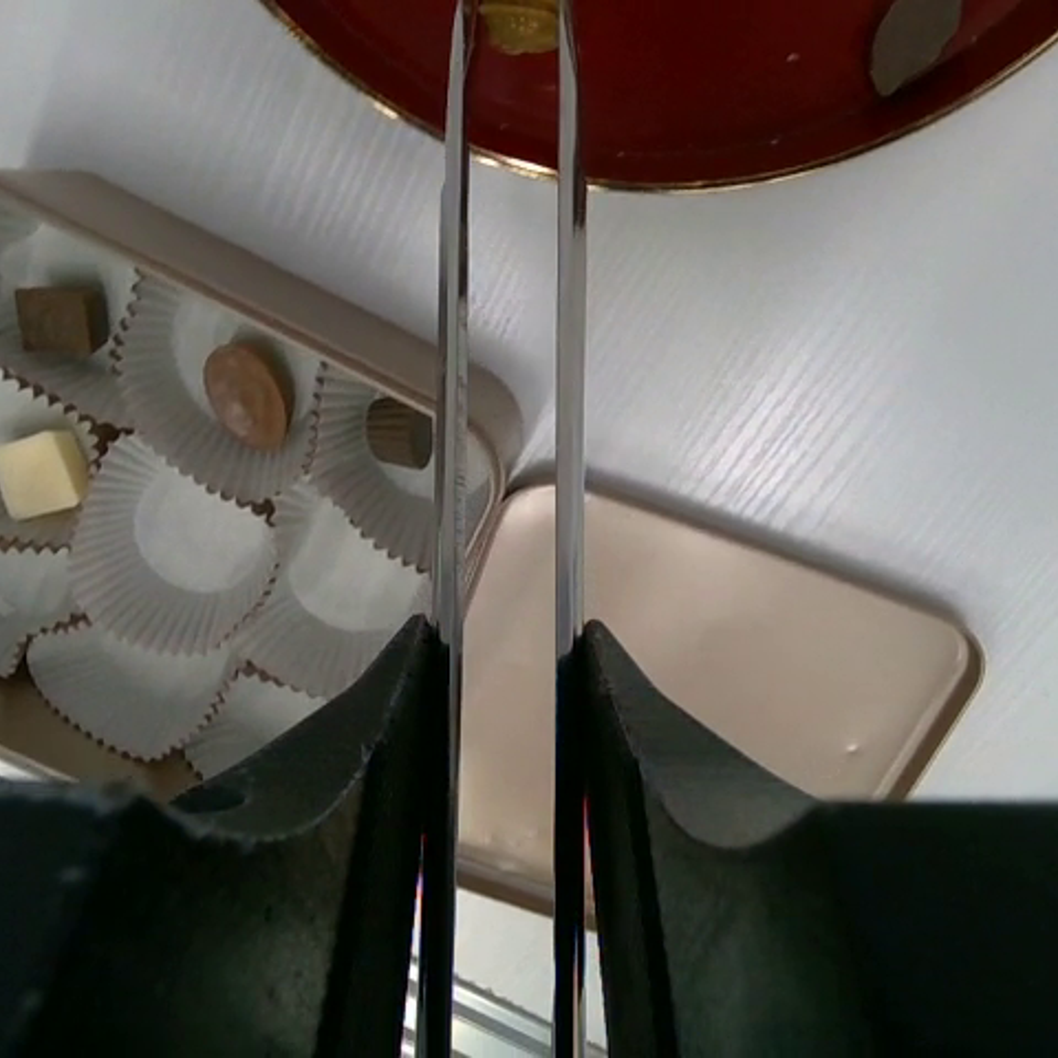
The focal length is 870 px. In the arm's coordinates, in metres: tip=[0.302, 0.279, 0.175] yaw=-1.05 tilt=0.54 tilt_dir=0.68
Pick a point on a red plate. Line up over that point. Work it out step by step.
Red plate: pixel (708, 93)
Spot straight below the gripper: (558, 428)
Offset right in the image ≈ 0.043 m
Offset up in the image ≈ 0.102 m
Image right, in the arm's axes = (cos(yaw), sin(yaw)) = (cos(-1.05), sin(-1.05)) = (0.498, -0.867)
Image up, in the arm's axes = (-sin(yaw), cos(yaw)) = (0.867, 0.498)
Move = offset right × image right + offset up × image up = 0.043 × (0.498, -0.867) + 0.102 × (0.867, 0.498) = (0.110, 0.014) m
Target = tip + move = (0.302, 0.279) + (0.110, 0.014) = (0.412, 0.293) m
Length of the move = √(0.110² + 0.014²) = 0.111 m
Lined up before moving (within 0.02 m)? 0.111 ≥ 0.02, so no
